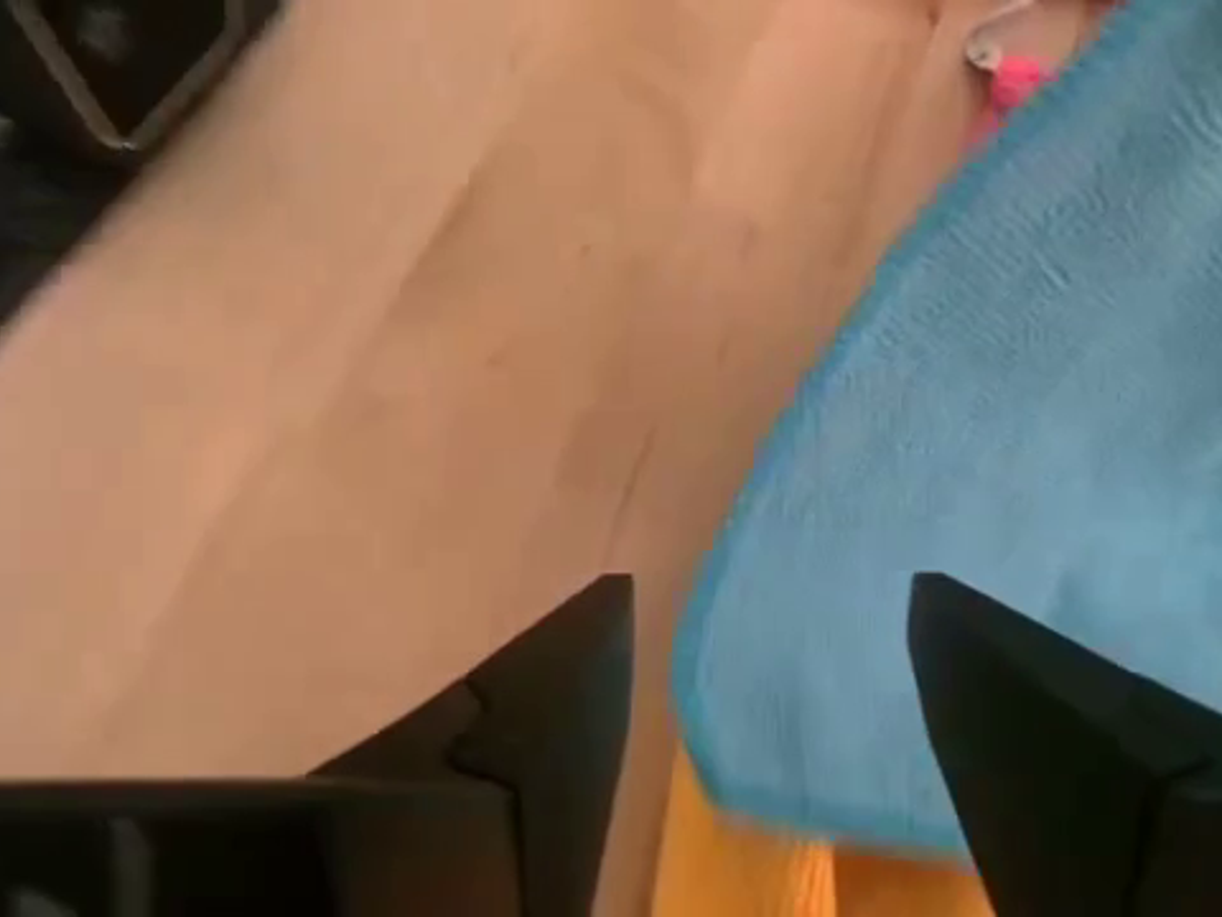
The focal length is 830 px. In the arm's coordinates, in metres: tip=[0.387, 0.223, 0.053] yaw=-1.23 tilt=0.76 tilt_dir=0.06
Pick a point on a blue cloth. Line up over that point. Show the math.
Blue cloth: at (1157, 416)
Spot straight below the gripper: (747, 627)
Gap right in the image ≈ 0.089 m
Gap up in the image ≈ 0.048 m
Image right, in the arm's axes = (cos(yaw), sin(yaw)) = (cos(-1.23), sin(-1.23)) = (0.334, -0.942)
Image up, in the arm's axes = (-sin(yaw), cos(yaw)) = (0.942, 0.334)
Move = gap right × image right + gap up × image up = 0.089 × (0.334, -0.942) + 0.048 × (0.942, 0.334) = (0.075, -0.068) m
New position = tip + move = (0.387, 0.223) + (0.075, -0.068) = (0.462, 0.155) m
Distance to move = √(0.075² + (-0.068)²) = 0.101 m
Lined up before the move (within 0.02 m)? 0.101 ≥ 0.02, so no
